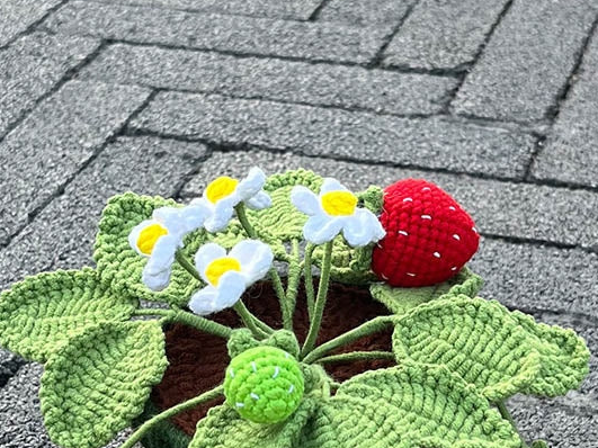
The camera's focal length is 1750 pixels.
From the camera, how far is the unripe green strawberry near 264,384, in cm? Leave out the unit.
58.5
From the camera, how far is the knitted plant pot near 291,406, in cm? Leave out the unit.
59.0
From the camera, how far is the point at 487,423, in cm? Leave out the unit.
60.7
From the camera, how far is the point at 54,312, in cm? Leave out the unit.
67.1
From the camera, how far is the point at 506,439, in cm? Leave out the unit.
60.6
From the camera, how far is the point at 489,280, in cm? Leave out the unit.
94.4
